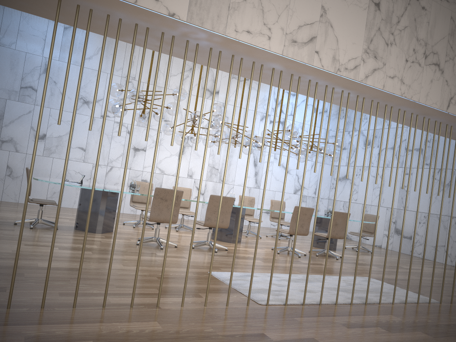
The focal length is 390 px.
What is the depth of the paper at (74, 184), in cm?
669.4
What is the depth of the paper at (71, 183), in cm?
689.6
